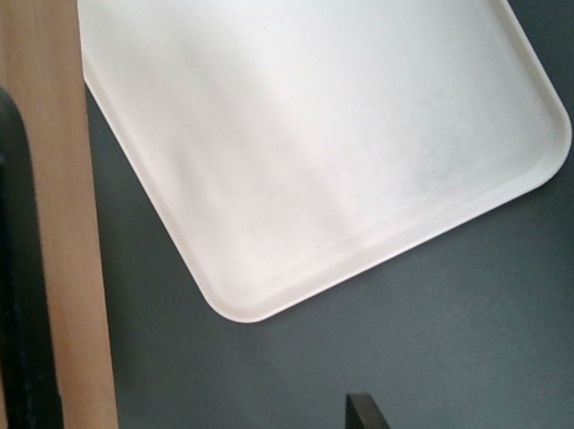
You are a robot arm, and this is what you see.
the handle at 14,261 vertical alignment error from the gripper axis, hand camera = up by 5.4 centimetres
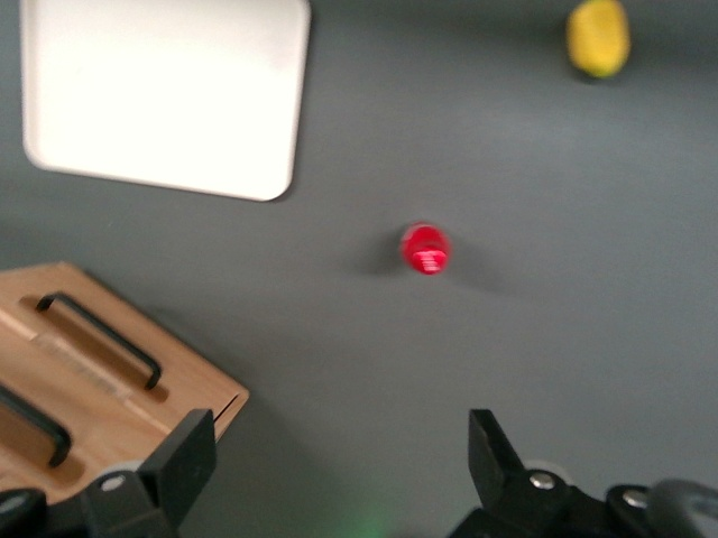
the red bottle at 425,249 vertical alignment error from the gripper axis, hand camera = up by 3.9 centimetres
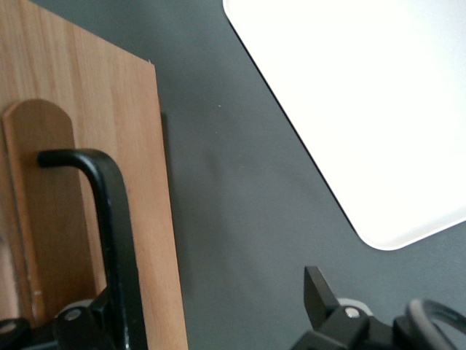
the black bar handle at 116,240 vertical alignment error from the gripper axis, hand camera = up by 3.5 centimetres
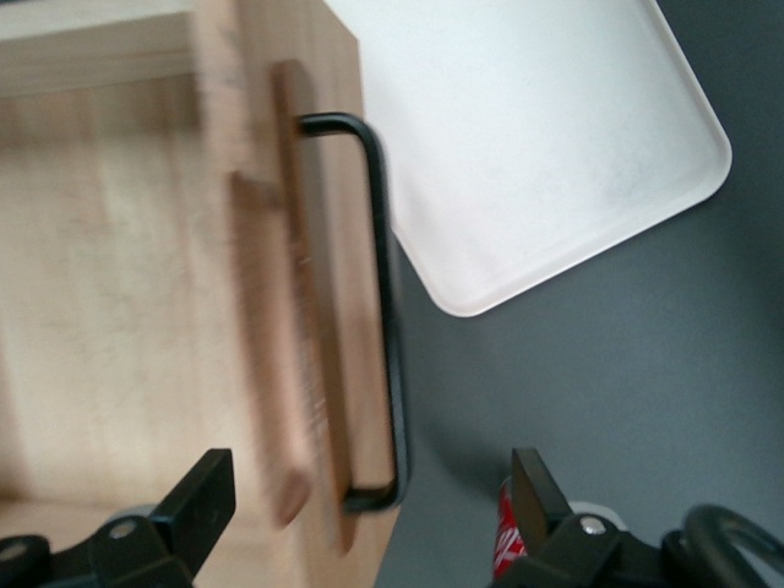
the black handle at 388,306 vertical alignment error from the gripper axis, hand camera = up by 4.2 centimetres
